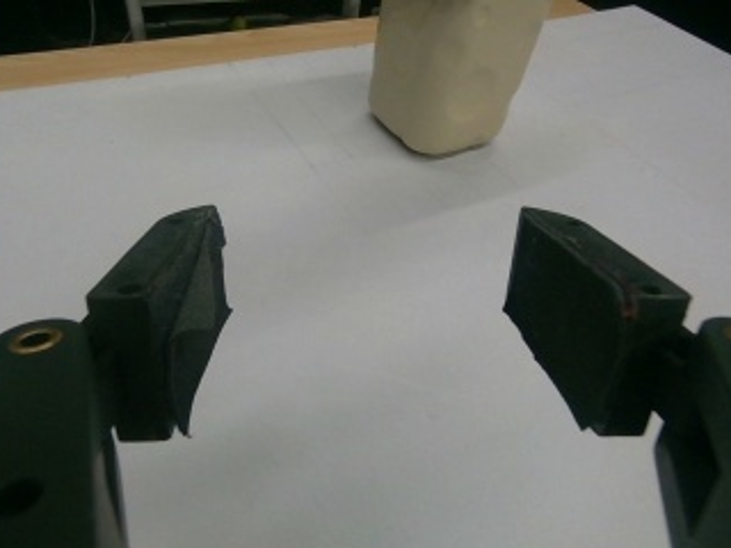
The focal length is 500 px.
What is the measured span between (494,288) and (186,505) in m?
0.182

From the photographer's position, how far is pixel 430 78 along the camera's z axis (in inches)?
11.75

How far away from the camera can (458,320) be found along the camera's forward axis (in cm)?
25.1

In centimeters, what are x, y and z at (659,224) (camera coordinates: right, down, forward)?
(19.1, -3.2, 33.1)

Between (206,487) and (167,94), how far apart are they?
0.286m

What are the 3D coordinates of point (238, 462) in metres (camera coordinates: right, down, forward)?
(-0.049, 0.072, 0.187)

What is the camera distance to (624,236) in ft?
1.045

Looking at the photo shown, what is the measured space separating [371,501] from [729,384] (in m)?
0.147

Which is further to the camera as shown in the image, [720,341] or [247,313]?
[247,313]

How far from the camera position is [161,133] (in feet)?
1.049

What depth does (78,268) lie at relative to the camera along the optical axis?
0.236 meters

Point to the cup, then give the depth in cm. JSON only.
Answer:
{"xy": [451, 69], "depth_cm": 29.0}

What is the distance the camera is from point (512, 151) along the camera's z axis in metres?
0.365

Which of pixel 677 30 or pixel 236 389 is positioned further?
pixel 677 30

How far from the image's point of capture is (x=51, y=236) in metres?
0.247

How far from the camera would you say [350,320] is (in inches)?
9.47

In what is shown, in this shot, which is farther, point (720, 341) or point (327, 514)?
point (327, 514)

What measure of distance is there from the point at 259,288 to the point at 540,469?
15.0cm
